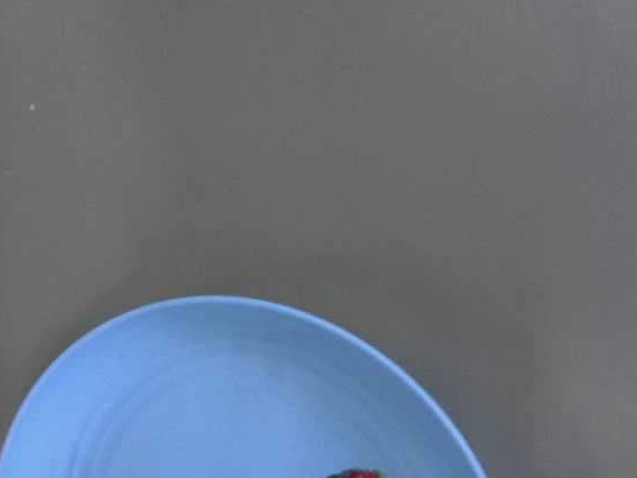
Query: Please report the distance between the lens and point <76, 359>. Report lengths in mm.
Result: Looks like 230mm.
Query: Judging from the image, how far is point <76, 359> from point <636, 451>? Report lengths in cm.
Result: Estimated: 23.3cm.
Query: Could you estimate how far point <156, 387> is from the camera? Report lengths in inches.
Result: I'd say 9.6in.
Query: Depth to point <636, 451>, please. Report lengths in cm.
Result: Roughly 20.5cm.
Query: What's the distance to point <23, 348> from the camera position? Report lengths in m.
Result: Its depth is about 0.272m.
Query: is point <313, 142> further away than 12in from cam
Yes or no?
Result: No
